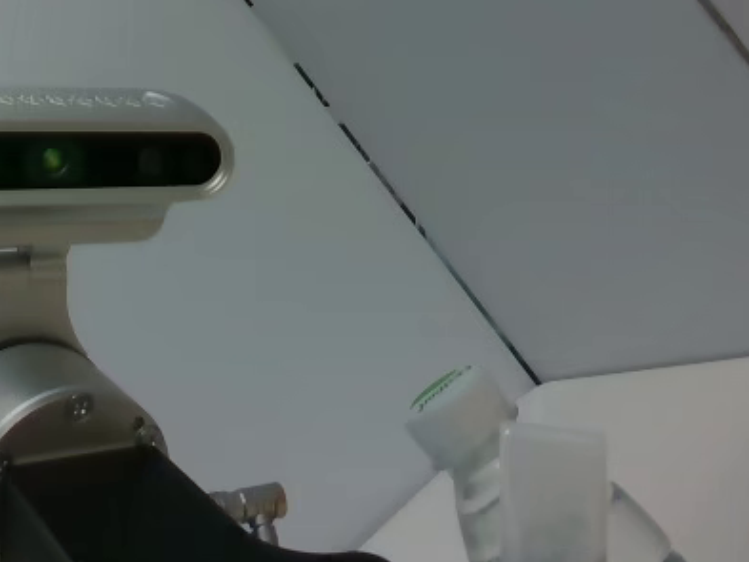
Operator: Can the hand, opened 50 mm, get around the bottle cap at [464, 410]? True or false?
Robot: true
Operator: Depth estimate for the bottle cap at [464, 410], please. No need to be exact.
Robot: 36 cm or so.
